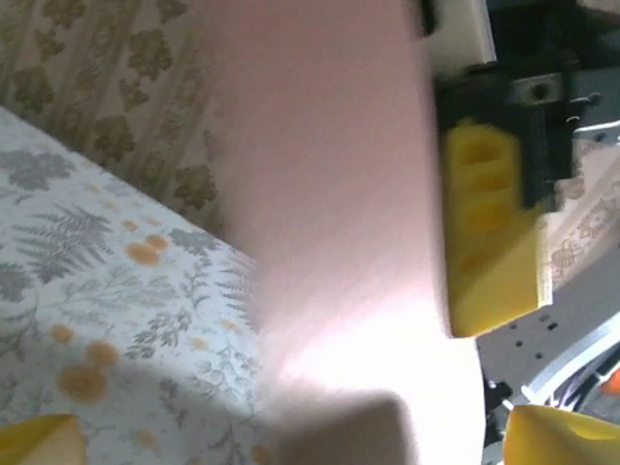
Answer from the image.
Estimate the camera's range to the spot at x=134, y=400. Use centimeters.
44.0 cm
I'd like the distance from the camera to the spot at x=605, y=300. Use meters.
0.432 m
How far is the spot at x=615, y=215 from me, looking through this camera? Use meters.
0.727 m
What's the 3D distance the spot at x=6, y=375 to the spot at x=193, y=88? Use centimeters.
47.6 cm
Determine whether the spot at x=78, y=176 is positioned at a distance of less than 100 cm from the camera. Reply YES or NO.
YES
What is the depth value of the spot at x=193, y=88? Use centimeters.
75.0 cm
